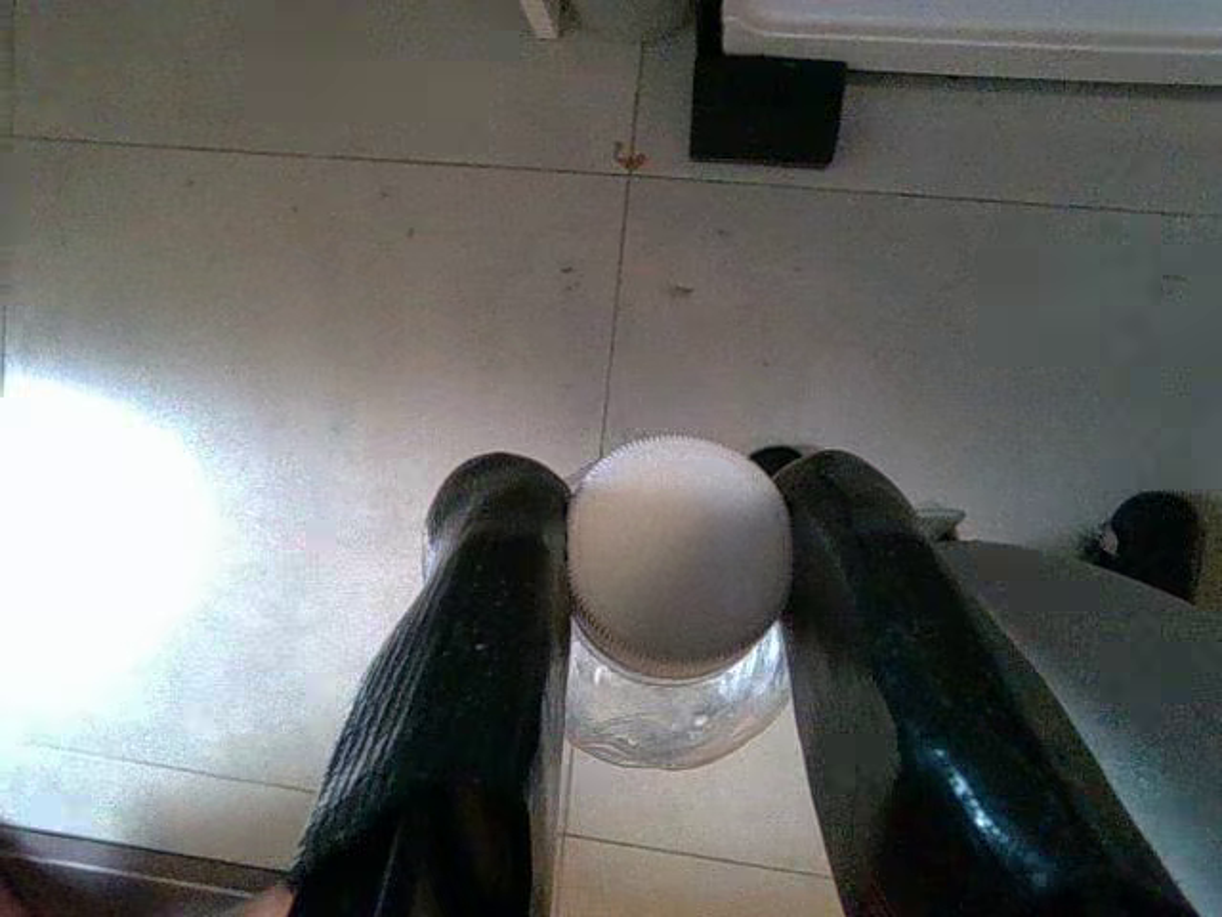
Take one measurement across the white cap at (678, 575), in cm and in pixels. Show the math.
Real size ≈ 3.0 cm
Opposite edges: (678, 436), (678, 677)
Size in pixels = 677 - 436 = 241 px
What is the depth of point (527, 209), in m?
0.67
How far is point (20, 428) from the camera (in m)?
0.76
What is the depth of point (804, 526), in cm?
8.6
